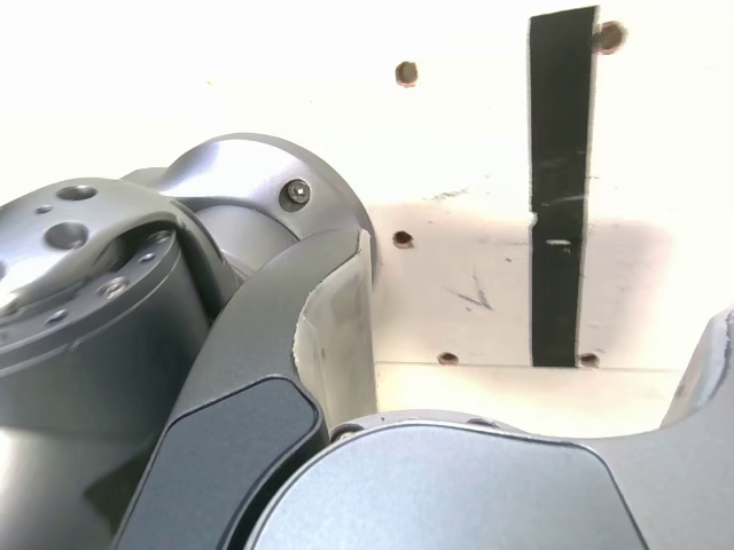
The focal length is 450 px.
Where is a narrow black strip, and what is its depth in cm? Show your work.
Pixel: (561, 172)
Opposite edges: (532, 184), (588, 187)
Apparent size = √((588 - 532)² + (187 - 184)²) = 56 px
Real size ≈ 2.0 cm
Distance from the camera = focal length · real size / apparent size = 450 · 2.0 / 56 = 16.1 cm
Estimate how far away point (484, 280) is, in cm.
19.6
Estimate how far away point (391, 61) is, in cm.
15.6
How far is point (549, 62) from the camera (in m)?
0.145
